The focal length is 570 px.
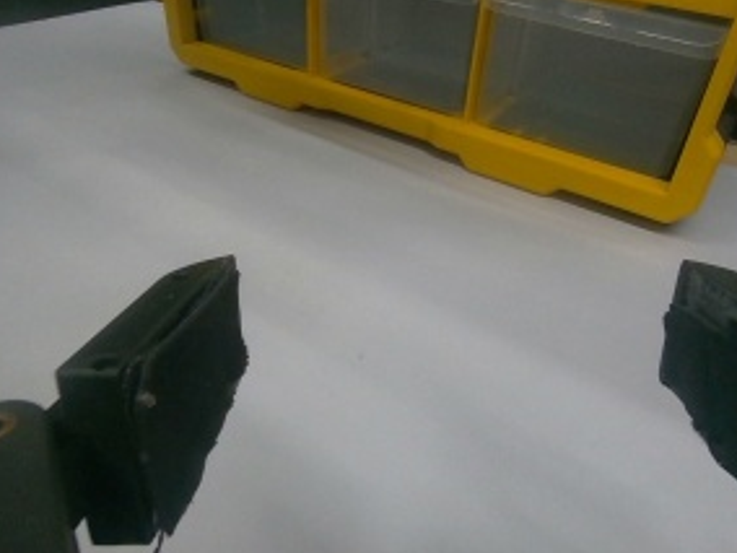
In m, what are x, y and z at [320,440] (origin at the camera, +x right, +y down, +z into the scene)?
(-0.015, 0.053, 0.187)

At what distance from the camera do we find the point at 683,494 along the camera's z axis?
17.3cm

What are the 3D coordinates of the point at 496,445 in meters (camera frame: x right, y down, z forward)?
(0.043, 0.056, 0.186)

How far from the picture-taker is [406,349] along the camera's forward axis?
0.220m

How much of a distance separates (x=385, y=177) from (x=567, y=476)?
201 millimetres

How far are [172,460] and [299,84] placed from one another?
0.347 m

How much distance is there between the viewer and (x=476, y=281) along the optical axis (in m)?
0.254

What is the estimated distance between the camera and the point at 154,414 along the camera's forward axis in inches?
2.72

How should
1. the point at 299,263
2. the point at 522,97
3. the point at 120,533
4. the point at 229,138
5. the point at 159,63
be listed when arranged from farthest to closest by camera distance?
the point at 159,63 → the point at 229,138 → the point at 522,97 → the point at 299,263 → the point at 120,533

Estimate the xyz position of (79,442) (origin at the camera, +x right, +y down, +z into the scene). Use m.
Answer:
(-0.033, 0.019, 0.067)

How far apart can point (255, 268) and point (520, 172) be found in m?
0.160

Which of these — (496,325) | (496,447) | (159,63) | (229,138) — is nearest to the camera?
(496,447)

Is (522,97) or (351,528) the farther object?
(522,97)

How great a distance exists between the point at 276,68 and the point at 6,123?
0.577ft

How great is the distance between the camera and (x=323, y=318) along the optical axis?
23.3 centimetres

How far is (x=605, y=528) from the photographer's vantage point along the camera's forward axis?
16.4cm

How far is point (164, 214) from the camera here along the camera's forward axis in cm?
29.1

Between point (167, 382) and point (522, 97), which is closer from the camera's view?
point (167, 382)

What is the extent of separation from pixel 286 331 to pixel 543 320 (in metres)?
0.107

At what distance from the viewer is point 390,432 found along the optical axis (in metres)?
0.190

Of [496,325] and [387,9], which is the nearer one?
[496,325]

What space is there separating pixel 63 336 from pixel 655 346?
0.233 m

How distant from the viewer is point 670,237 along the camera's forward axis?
0.289 m
